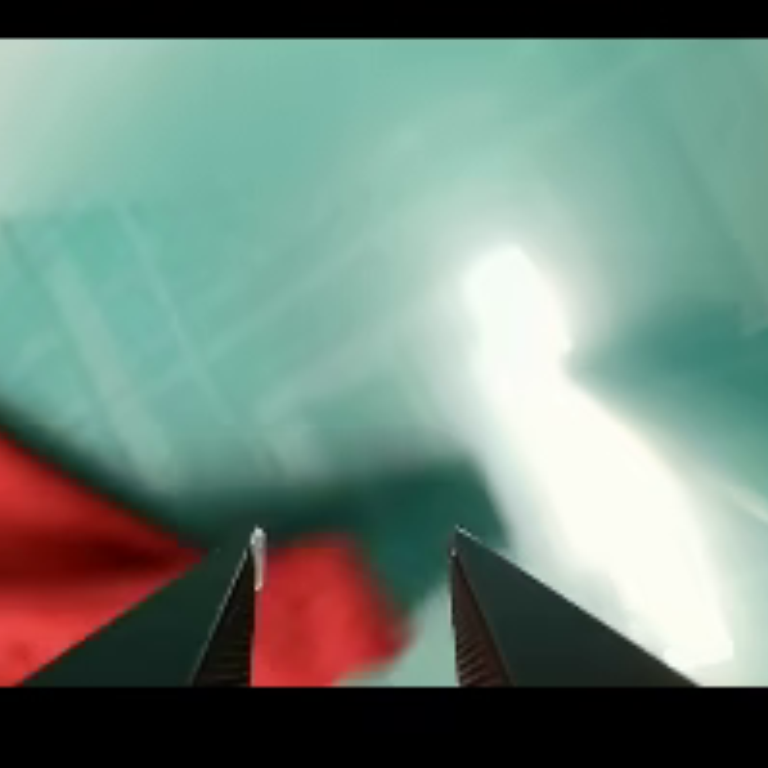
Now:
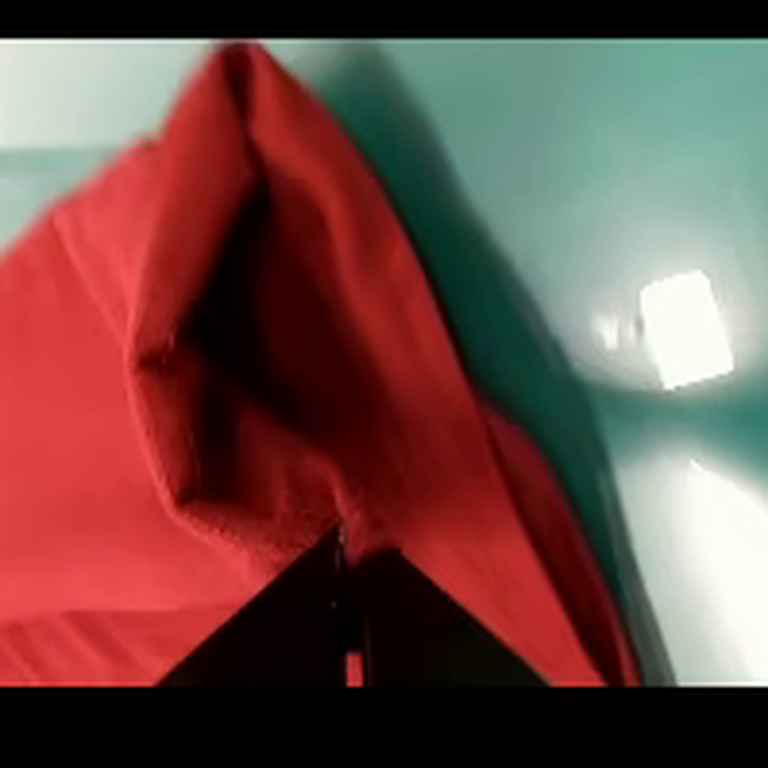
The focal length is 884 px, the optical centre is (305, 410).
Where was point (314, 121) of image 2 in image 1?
out of view
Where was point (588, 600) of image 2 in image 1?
out of view
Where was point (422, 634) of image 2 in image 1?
on the gripper
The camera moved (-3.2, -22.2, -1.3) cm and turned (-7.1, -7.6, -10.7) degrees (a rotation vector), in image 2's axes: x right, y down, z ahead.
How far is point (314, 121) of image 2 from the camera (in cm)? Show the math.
Same point in image 1: out of view, so can't triangulate
Depth ≈ 20.0 cm
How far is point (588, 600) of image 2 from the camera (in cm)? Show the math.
Same point in image 1: out of view, so can't triangulate
Depth ≈ 19.2 cm
